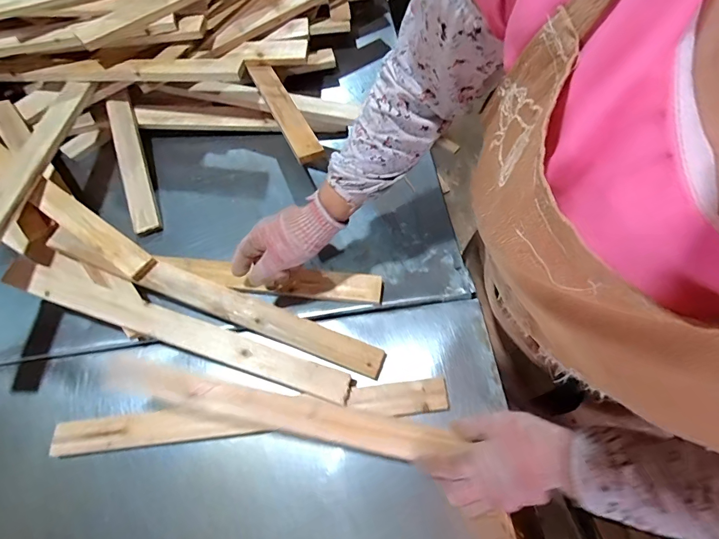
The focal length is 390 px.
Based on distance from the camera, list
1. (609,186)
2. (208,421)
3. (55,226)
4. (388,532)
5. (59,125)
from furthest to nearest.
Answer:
(59,125) → (55,226) → (208,421) → (388,532) → (609,186)

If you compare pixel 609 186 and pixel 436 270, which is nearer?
pixel 609 186

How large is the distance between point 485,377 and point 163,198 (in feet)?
1.922

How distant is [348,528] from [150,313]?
1.187 feet

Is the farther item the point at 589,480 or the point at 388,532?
the point at 388,532

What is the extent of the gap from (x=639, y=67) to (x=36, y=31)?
0.836 metres

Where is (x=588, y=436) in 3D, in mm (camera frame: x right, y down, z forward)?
(219, 159, 374)

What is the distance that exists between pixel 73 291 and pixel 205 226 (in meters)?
0.204

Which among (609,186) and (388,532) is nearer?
(609,186)

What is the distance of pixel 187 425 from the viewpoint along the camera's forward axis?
0.492m

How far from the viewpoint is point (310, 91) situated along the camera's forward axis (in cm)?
76.6

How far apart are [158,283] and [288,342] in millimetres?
199

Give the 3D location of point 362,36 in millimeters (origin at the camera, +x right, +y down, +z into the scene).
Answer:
(7, -480, 804)

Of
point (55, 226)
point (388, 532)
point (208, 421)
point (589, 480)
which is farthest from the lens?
point (55, 226)

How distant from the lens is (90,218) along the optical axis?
0.535 metres

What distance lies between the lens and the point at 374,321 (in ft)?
1.817

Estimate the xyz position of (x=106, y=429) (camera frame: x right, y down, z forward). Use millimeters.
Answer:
(-318, 201, 491)

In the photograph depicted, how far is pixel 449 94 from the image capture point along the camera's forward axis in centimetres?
34.4

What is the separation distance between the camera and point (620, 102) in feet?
0.527

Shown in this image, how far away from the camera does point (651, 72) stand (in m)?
0.149

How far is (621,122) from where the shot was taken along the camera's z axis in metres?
0.163

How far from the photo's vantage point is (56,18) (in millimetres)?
623

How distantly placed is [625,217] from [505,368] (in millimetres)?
487
